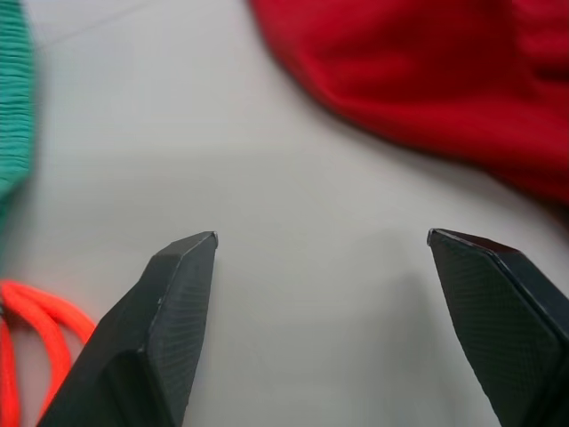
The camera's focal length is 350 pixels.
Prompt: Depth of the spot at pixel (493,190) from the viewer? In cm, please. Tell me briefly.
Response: Looks like 12.4 centimeters.

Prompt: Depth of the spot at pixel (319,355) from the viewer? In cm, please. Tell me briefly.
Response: Looks like 9.5 centimeters.

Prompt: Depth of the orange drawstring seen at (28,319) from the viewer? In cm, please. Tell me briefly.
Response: Looks like 9.5 centimeters.

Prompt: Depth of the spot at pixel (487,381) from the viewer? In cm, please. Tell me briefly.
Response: Looks like 7.2 centimeters.

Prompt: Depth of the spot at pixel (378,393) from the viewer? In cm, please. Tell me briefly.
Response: Looks like 8.8 centimeters.

